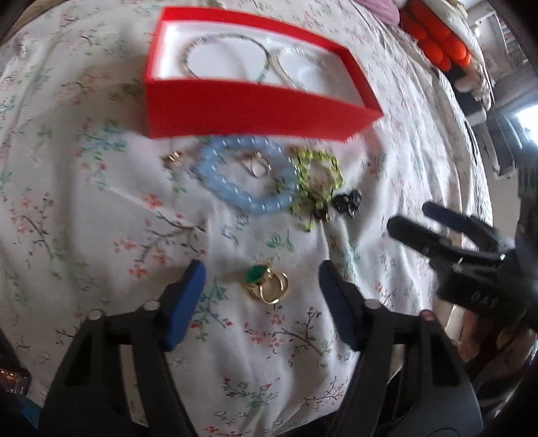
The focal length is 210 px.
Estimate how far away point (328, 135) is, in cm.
17.5
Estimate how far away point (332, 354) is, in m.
0.140
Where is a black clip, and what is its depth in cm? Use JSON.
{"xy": [348, 202], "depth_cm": 16.7}
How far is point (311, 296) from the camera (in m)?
0.147
